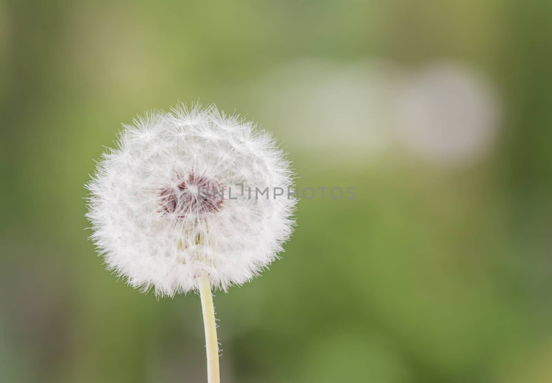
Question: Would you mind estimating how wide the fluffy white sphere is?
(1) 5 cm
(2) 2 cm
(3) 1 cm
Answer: 1

